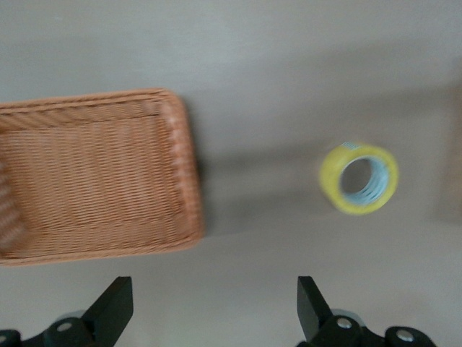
<question>The tape at (364, 202) is on the left or the right of the end effector? Answer in a sentence.</question>
<answer>To center on the tape at (364, 202), the arm must translate right.</answer>
<question>Looking at this photo, what's the depth of the tape at (364, 202) (millimeters)? Answer in a sentence.</question>
<answer>From the look of it, the tape at (364, 202) is 449 millimeters from the camera.</answer>
